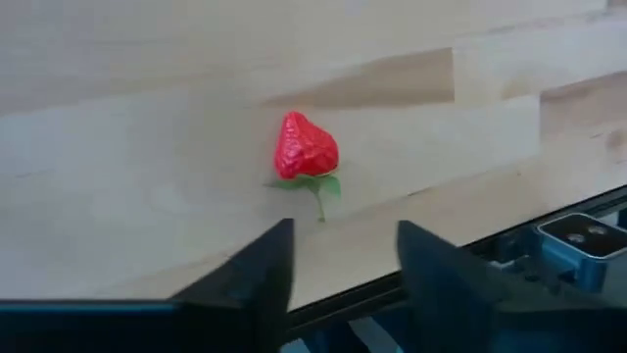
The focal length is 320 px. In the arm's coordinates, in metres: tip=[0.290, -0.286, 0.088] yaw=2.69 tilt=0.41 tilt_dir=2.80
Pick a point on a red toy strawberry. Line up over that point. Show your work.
Red toy strawberry: pixel (306, 147)
Going straight down, the gripper lands at: (282, 178)
Gap right in the image ~ 0.006 m
Gap up in the image ~ 0.021 m
Image right, in the arm's axes = (cos(yaw), sin(yaw)) = (cos(2.69), sin(2.69)) = (-0.900, 0.436)
Image up, in the arm's axes = (-sin(yaw), cos(yaw)) = (-0.436, -0.900)
Move = gap right * image right + gap up * image up = 0.006 * (-0.900, 0.436) + 0.021 * (-0.436, -0.900) = (-0.015, -0.016) m
Goal = tip + move = (0.290, -0.286) + (-0.015, -0.016) = (0.275, -0.302) m
Length of the move = sqrt((-0.015)**2 + (-0.016)**2) = 0.022 m
Lined up to begin with (within 0.02 m)? 0.022 >= 0.02, so no
